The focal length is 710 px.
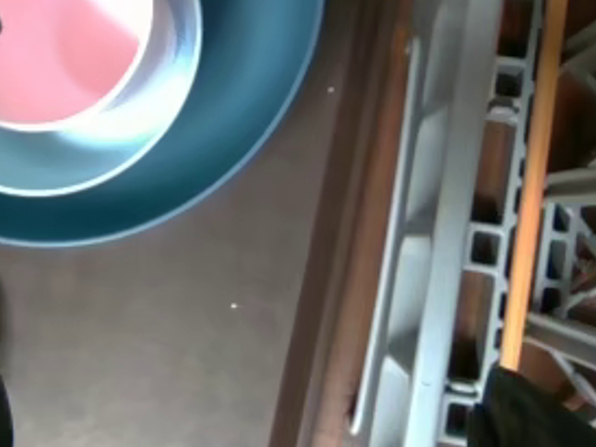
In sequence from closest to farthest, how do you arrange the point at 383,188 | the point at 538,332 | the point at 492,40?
the point at 492,40
the point at 538,332
the point at 383,188

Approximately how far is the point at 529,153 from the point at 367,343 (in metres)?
0.097

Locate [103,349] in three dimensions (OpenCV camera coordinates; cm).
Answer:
(-8.3, 5.3, 29.7)

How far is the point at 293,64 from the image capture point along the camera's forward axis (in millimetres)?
256

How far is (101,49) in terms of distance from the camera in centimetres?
21.4

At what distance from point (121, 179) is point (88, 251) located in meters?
0.048

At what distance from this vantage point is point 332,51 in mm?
299

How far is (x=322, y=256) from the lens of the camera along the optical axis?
29.6 centimetres

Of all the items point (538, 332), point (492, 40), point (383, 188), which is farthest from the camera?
point (383, 188)

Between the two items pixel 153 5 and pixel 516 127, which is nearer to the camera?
pixel 153 5

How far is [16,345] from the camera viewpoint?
0.976 feet

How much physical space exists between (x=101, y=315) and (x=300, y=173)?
0.103m

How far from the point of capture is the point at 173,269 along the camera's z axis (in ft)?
0.977

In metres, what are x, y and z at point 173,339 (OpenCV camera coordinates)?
(-0.053, 0.048, 0.297)

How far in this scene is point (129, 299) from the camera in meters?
0.298

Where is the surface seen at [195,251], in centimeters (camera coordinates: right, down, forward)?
(-4.4, 1.2, 29.8)

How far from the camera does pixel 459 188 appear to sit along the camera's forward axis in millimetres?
202

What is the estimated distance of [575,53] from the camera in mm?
274

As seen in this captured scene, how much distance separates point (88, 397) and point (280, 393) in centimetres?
8.1

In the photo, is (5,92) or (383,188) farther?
(383,188)

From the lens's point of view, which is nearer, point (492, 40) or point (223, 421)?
point (492, 40)

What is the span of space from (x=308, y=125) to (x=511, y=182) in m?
0.084

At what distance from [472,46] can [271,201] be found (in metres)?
0.120
